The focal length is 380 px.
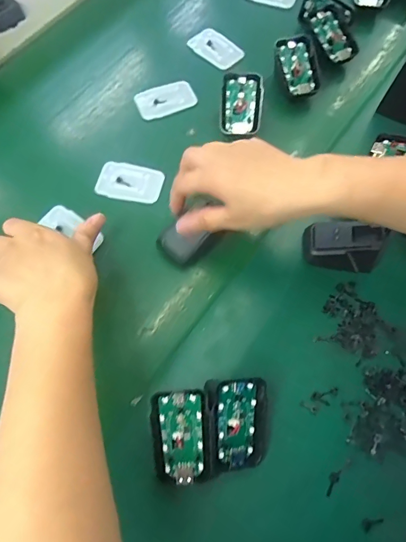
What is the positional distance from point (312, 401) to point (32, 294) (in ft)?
0.793

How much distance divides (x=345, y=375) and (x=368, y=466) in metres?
0.072

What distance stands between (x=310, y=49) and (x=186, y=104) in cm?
15.5

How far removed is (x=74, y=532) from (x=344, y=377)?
241 millimetres

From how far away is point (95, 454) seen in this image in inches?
8.75

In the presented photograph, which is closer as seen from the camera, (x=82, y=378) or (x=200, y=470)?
(x=82, y=378)

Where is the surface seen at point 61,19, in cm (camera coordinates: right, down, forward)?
(-18.2, -32.1, 49.4)

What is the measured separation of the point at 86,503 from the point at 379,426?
0.238 m

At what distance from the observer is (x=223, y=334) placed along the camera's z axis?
347mm

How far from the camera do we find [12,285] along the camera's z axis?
0.278 m

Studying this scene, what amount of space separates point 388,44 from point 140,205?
1.266ft

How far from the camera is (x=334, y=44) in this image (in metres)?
0.470

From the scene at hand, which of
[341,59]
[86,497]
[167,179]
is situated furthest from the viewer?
[341,59]

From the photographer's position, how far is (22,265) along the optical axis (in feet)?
0.932

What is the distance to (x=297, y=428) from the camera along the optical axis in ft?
1.049

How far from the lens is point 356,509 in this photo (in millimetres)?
293

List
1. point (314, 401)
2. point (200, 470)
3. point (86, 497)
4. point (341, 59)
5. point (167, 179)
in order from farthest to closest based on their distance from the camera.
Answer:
point (341, 59), point (167, 179), point (314, 401), point (200, 470), point (86, 497)

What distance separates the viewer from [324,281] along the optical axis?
36.8cm

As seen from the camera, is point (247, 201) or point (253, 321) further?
point (253, 321)

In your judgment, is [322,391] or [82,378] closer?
[82,378]

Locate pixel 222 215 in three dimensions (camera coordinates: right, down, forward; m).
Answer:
(0.016, -0.046, 0.319)

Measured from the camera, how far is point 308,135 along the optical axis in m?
0.505

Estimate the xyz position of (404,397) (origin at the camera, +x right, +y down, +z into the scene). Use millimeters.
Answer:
(169, 107, 324)
